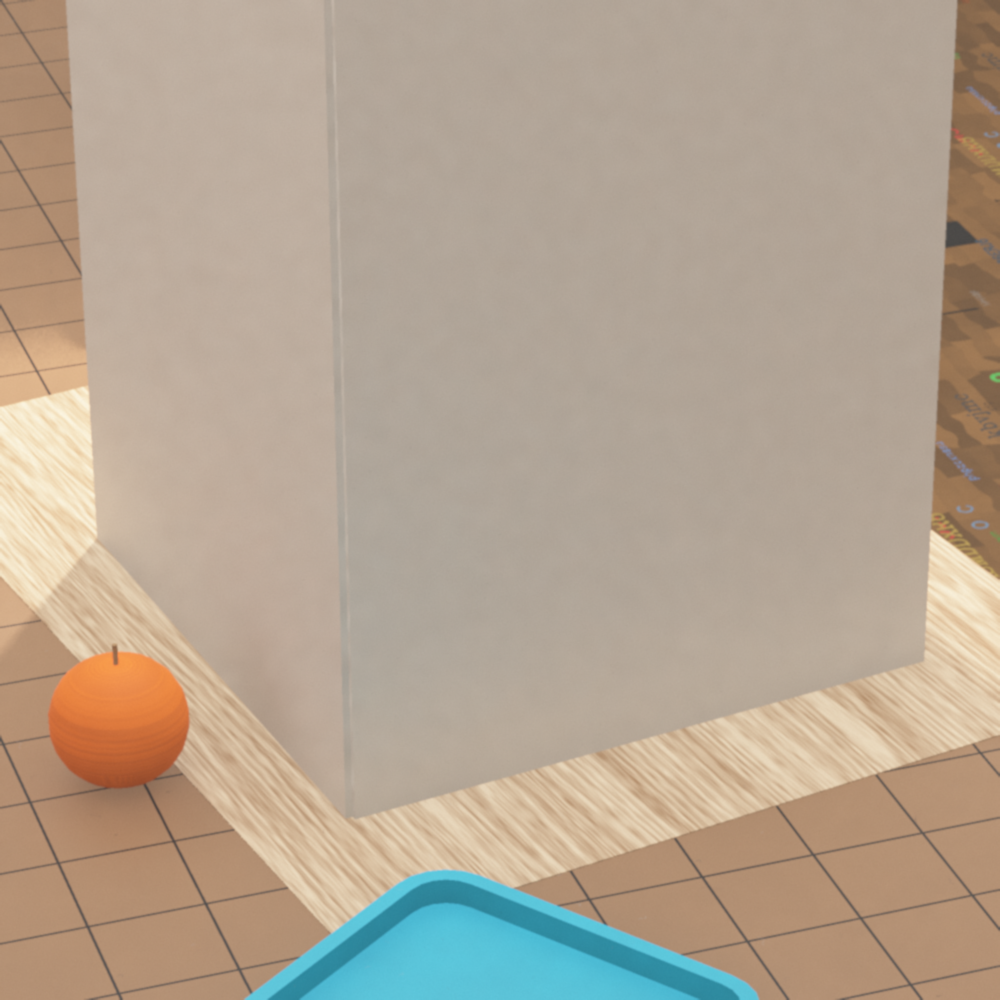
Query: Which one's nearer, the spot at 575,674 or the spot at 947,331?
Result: The spot at 575,674.
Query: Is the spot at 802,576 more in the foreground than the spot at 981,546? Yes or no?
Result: Yes.
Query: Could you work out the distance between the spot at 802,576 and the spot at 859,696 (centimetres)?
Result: 7cm.
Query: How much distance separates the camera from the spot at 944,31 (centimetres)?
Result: 187cm.
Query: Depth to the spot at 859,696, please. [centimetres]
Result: 199cm.
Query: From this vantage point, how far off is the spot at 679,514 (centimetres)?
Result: 191cm.
